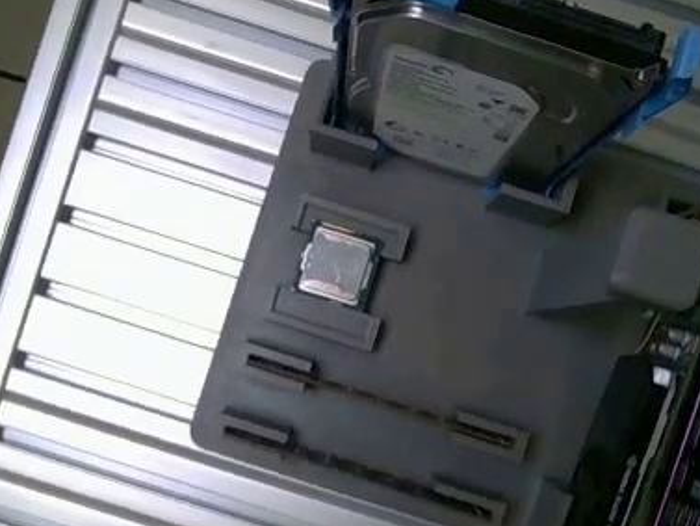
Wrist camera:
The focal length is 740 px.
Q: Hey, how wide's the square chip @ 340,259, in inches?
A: 1.4 inches
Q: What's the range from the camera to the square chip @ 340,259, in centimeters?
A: 36.0 centimeters
